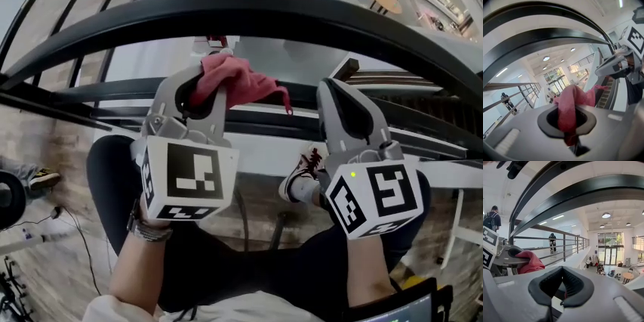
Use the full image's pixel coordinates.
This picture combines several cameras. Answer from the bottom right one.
pixel [573, 204] vs pixel [523, 205], which is further away
Pixel [523, 205].
i need the depth for pixel [573, 266]
Roughly is fine.
1.4 m.
What's the depth to pixel [573, 230]? Roughly is fine.
4.9 m.
Estimate the camera's range to pixel [590, 229]. Roughly is fine.
6.2 m.
Please report the distance between the lens and pixel [579, 251]. Roughly is fine.
3.2 m.
How far do you reckon pixel [573, 204] is from pixel [573, 230]? Roughly is fine.
4.9 m.
